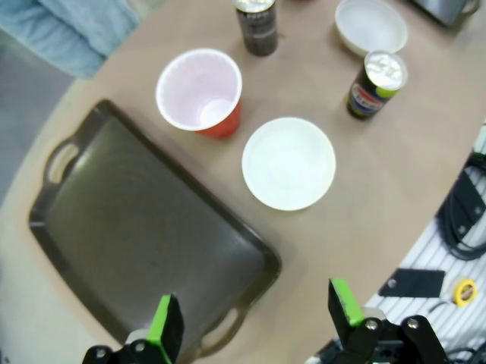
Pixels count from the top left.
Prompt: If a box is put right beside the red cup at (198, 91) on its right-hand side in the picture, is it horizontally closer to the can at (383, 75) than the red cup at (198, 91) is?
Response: yes

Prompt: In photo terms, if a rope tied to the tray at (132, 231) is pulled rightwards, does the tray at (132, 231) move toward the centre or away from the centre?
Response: toward the centre

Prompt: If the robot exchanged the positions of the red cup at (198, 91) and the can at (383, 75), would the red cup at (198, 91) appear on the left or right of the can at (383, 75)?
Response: right

